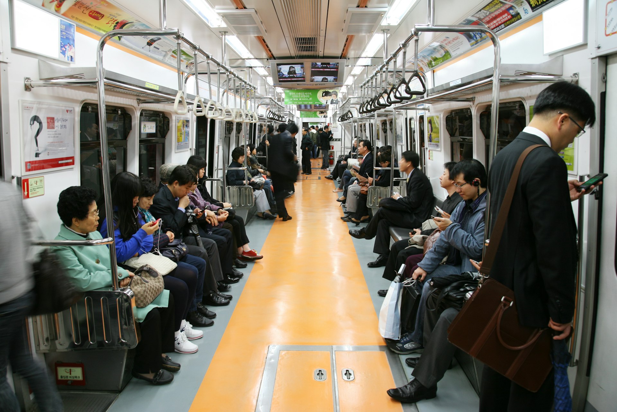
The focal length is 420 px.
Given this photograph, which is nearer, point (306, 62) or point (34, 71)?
point (34, 71)

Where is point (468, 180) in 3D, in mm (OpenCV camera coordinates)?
(1244, -199, 3311)

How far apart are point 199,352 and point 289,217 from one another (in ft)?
18.1

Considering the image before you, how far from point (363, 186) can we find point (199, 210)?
416cm

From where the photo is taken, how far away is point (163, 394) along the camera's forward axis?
297 centimetres

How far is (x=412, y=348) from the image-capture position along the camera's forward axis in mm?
3475

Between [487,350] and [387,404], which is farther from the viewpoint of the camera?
[387,404]

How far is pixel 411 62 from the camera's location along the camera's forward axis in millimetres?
6961

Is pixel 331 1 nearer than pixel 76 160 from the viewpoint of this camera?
No

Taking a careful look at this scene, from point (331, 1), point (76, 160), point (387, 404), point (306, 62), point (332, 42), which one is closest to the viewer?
point (387, 404)

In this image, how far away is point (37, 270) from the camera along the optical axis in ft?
6.26

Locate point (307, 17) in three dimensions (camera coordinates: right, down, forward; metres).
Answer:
(-0.02, -2.73, 6.16)

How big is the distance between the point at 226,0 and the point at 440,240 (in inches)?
154

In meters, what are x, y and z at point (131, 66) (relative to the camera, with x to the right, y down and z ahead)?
(-1.96, -1.54, 4.71)

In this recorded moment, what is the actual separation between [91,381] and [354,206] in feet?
20.6

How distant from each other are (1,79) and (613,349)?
3.96 metres

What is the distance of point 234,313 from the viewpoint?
4348mm

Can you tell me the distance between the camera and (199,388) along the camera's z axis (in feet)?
10.0

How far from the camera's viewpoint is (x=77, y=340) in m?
2.74

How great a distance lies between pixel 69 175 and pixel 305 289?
2.78 m

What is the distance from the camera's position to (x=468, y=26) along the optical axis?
9.36ft

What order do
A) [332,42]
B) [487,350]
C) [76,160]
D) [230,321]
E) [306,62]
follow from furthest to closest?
[306,62]
[332,42]
[230,321]
[76,160]
[487,350]

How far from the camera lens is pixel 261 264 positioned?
19.5 feet
